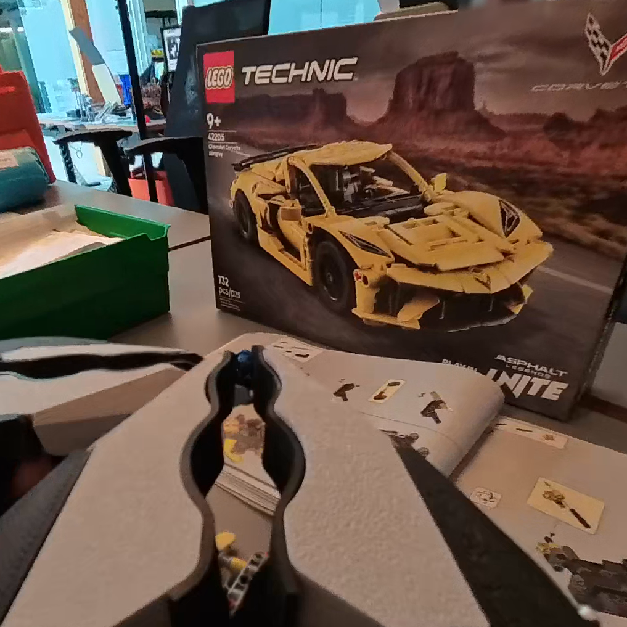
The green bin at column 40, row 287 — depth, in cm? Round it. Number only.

45

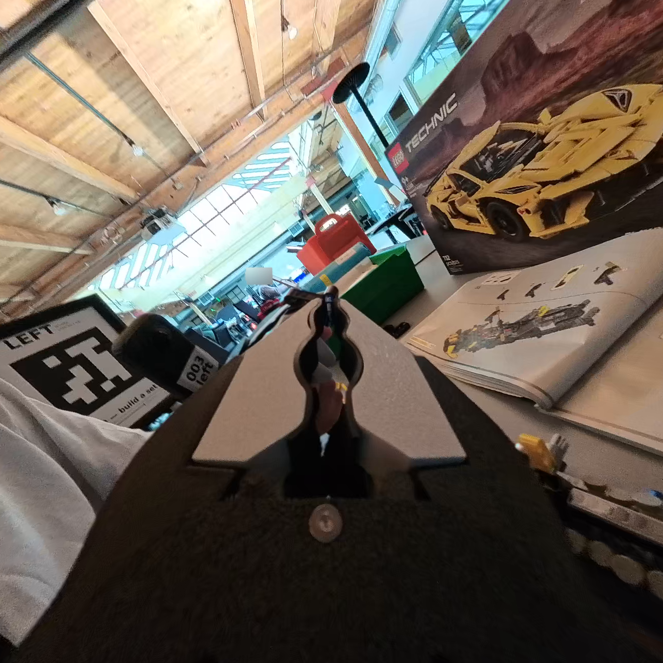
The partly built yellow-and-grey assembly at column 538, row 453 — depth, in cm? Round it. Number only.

13

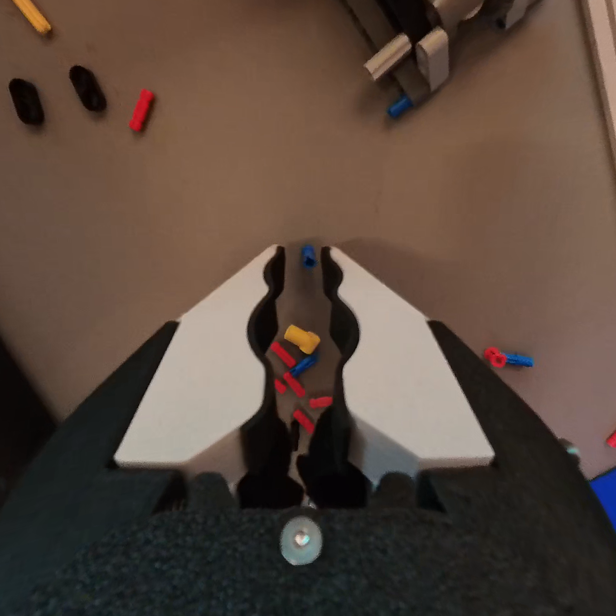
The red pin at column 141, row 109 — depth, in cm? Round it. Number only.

13

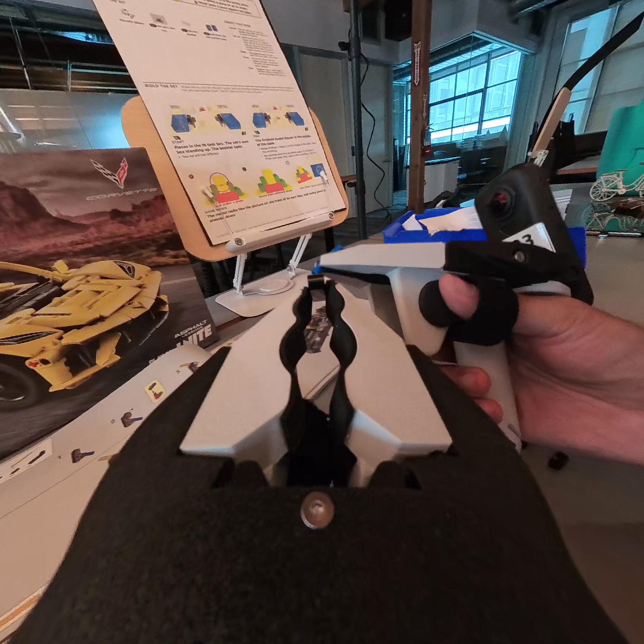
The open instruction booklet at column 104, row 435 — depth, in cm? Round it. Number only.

28

